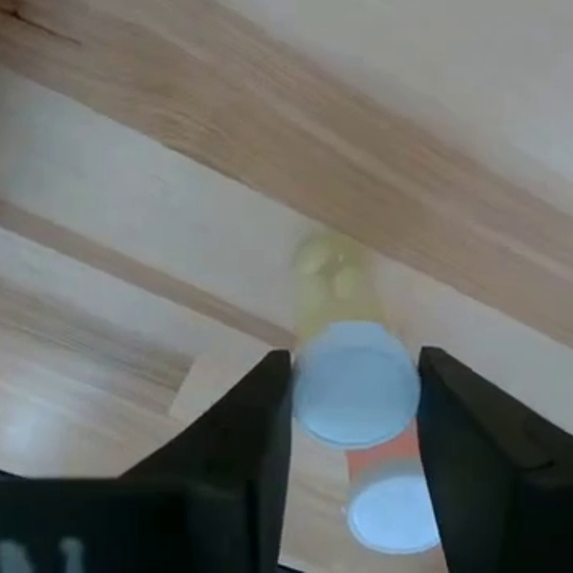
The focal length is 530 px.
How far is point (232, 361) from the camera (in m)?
0.174
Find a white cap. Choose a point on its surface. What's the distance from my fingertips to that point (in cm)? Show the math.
Where the fingertips would meet: at (345, 372), depth: about 10.9 cm
White cap: at (357, 380), depth: about 9.7 cm
Forward = object depth - fingertip depth = 9.7 - 10.9 = -1.2 cm
Right of the fingertips: about 0.1 cm
Down from the fingertips: about -0.1 cm
Distance = sqrt(forward^2 + right^2 + down^2) = sqrt((-1.2)^2 + 0.1^2 + (-0.1)^2) = 1.2 cm
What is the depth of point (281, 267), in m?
0.158
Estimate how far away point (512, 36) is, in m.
0.129
